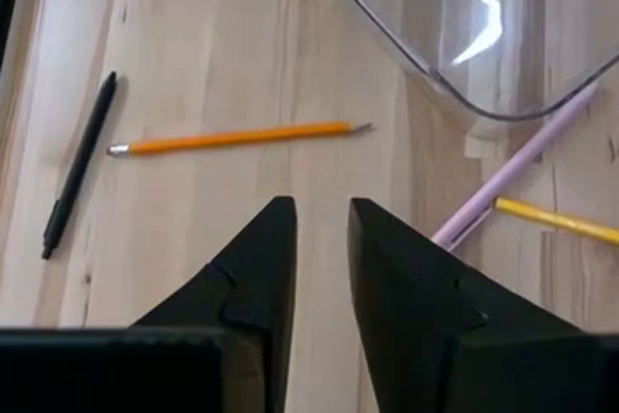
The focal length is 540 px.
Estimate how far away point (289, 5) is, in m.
0.380
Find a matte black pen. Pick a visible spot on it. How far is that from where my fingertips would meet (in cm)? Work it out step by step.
Where the fingertips would meet: pixel (330, 225), depth ≈ 11.0 cm
Matte black pen: pixel (80, 161), depth ≈ 39.5 cm
Ahead = object depth - fingertip depth = 39.5 - 11.0 = 28.5 cm
Right of the fingertips ≈ -15.9 cm
Down from the fingertips ≈ 0.2 cm
Distance = sqrt(ahead^2 + right^2 + down^2) = sqrt(28.5^2 + (-15.9)^2 + 0.2^2) = 32.6 cm
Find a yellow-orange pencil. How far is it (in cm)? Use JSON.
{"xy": [236, 139], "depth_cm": 36.9}
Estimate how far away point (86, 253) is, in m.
0.383
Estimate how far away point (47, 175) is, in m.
0.405
